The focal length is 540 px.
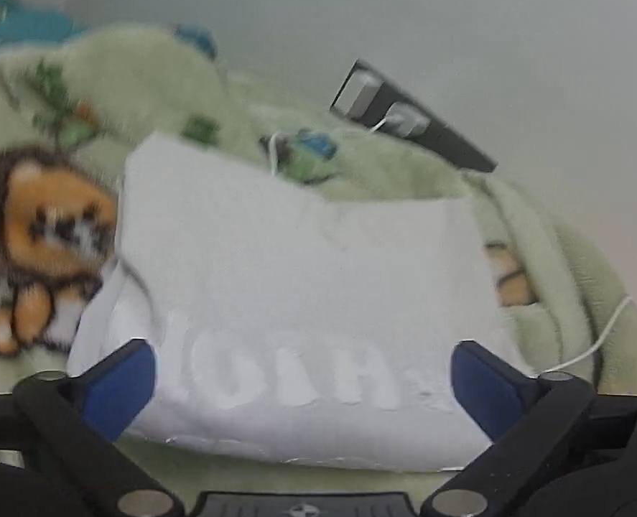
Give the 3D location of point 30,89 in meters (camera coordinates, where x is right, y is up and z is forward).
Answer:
(-0.243, 0.139, 0.387)

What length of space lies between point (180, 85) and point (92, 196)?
0.145 m

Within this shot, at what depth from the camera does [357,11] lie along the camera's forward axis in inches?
28.22

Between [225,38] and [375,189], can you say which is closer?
[375,189]

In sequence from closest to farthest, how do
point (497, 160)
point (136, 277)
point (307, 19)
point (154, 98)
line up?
point (136, 277), point (154, 98), point (497, 160), point (307, 19)

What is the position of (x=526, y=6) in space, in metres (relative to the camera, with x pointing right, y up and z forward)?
(0.260, 0.307, 0.574)

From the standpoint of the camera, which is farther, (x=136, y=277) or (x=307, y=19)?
(x=307, y=19)

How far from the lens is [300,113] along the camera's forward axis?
55.0cm

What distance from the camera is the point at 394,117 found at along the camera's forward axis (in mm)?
658

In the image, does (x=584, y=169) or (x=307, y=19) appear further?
(x=307, y=19)

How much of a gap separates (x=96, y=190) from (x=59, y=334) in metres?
0.099

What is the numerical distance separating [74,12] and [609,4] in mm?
1283

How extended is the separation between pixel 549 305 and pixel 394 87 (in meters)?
0.383

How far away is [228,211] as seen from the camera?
30.2cm

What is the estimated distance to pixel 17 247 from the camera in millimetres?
318

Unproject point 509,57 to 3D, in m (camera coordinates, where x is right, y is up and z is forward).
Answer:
(0.239, 0.245, 0.601)

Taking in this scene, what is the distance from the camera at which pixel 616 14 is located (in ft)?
1.673

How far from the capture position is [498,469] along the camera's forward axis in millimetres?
71

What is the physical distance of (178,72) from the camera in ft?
1.399

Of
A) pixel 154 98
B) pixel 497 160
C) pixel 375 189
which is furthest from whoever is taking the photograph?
pixel 497 160

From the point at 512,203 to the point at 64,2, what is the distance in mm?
1329

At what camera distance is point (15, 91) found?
0.369 m

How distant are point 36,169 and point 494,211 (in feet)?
1.289
